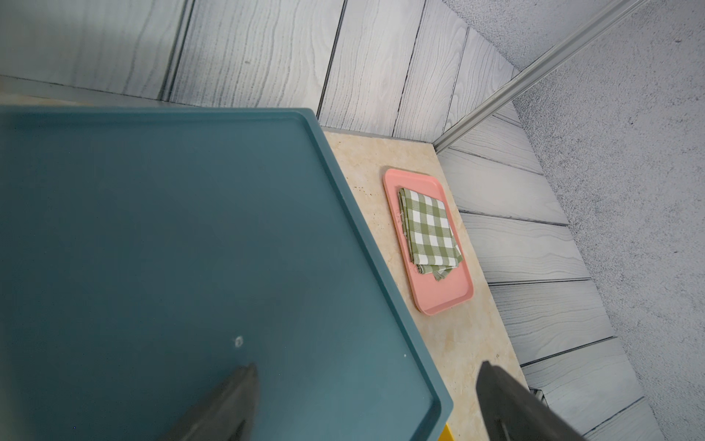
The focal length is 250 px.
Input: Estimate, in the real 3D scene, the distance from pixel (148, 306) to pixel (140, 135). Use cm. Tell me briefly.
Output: Close to 6.8 centimeters.
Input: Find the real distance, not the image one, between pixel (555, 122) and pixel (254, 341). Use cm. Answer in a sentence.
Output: I get 74.9 centimeters.
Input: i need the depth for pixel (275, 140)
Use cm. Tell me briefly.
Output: About 14.2 centimeters.
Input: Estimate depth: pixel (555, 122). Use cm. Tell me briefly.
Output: Around 57.9 centimeters.
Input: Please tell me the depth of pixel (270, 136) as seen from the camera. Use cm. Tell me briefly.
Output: 14.1 centimeters, roughly.
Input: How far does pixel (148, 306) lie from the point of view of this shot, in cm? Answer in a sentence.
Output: I'd say 8.8 centimeters.
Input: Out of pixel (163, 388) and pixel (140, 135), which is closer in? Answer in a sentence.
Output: It looks like pixel (163, 388) is nearer.
